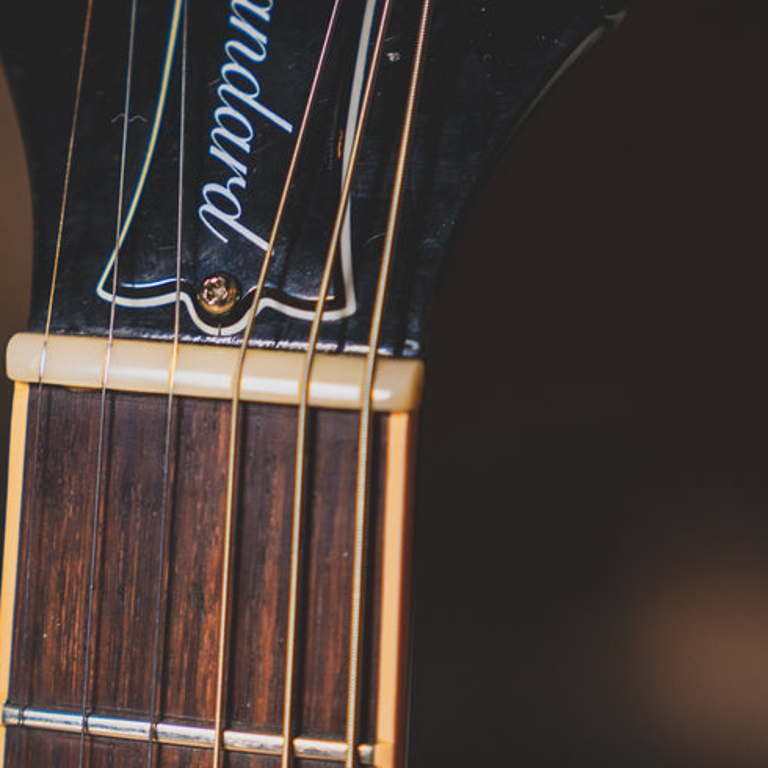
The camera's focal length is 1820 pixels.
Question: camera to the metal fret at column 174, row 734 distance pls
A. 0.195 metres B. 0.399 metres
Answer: A.

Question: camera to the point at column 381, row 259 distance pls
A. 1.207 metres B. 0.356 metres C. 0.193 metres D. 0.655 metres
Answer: C.

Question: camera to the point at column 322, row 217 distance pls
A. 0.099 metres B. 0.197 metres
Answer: B.

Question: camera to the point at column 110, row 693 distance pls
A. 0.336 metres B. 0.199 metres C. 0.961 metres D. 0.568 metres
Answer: B.

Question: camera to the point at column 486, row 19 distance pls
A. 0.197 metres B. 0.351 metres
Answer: A.

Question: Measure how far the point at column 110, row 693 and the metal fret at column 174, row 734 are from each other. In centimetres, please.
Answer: 0.9 centimetres.

